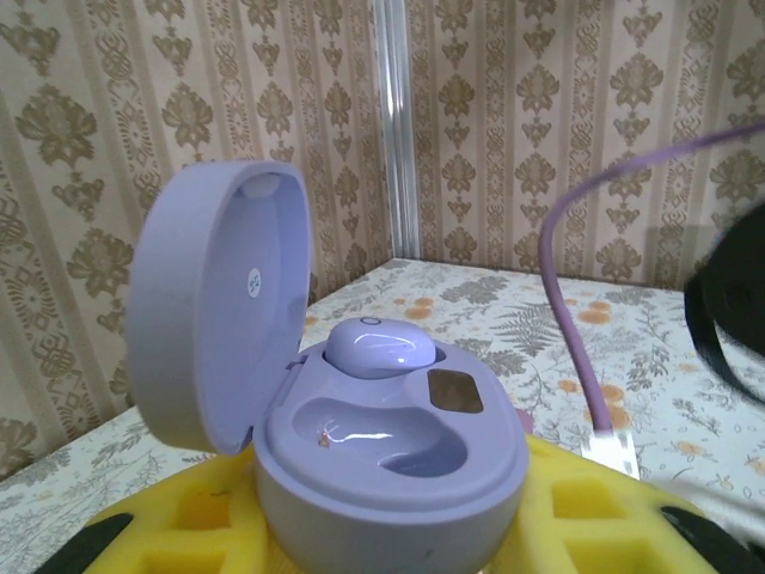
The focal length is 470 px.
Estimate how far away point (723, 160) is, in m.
0.638
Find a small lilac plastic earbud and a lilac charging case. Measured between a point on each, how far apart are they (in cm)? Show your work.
Small lilac plastic earbud: at (367, 347), depth: about 8.4 cm
Lilac charging case: at (343, 481), depth: about 5.3 cm
Gap across the image: about 1.1 cm
Depth gap = 8.4 - 5.3 = 3.1 cm
Distance = sqrt(gap across the image^2 + depth gap^2) = sqrt(1.1^2 + 3.1^2) = 3.3 cm
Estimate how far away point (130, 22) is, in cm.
47.5
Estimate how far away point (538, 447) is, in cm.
7.7
